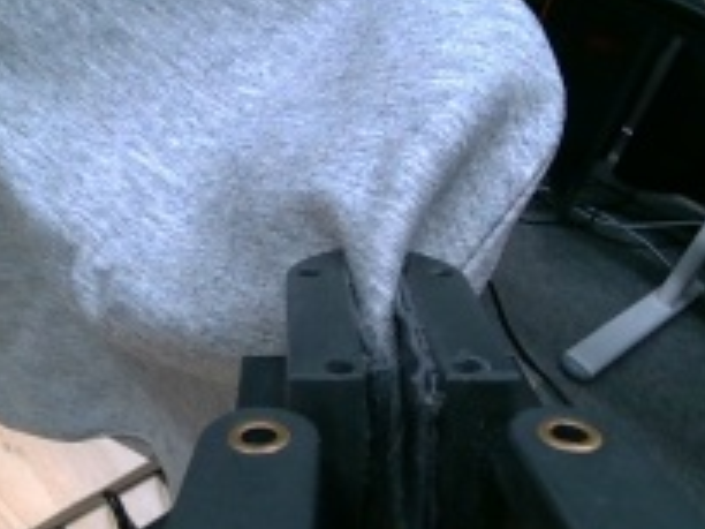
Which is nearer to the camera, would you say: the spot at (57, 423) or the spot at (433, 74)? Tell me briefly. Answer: The spot at (433, 74).
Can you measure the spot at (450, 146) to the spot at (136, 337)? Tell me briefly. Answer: 7.6 centimetres or so.
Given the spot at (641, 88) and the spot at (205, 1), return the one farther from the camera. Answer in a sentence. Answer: The spot at (641, 88) is the farther one.
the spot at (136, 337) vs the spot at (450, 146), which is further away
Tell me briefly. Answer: The spot at (136, 337).
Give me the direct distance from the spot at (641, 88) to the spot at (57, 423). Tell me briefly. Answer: About 187.0 centimetres apart.
